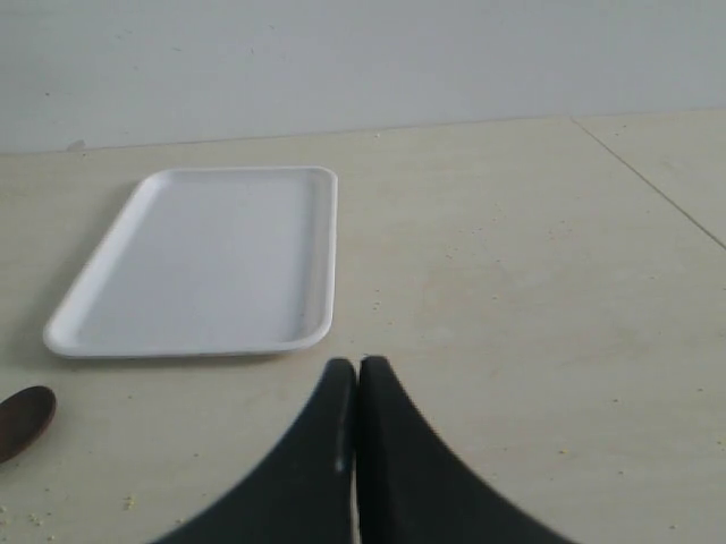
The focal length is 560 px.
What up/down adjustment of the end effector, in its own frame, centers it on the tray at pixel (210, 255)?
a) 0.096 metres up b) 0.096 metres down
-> b
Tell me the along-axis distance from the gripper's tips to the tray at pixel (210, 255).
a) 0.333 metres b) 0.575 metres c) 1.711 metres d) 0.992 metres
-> a
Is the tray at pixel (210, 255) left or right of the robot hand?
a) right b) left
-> b
